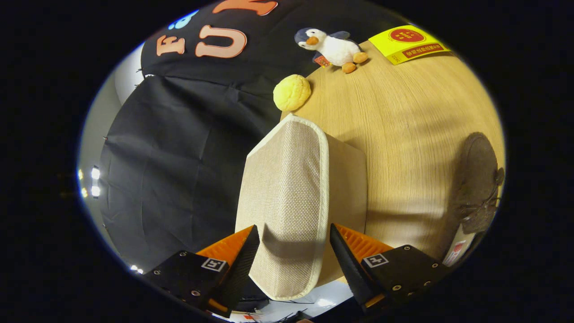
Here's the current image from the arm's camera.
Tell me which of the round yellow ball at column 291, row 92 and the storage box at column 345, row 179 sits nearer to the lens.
the storage box

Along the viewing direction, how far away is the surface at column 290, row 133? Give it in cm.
16.4 centimeters

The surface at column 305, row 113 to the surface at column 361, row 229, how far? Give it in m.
0.457 meters

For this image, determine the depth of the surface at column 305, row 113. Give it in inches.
19.7 inches

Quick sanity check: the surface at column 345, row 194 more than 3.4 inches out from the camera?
yes

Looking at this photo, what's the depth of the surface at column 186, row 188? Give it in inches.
27.6 inches

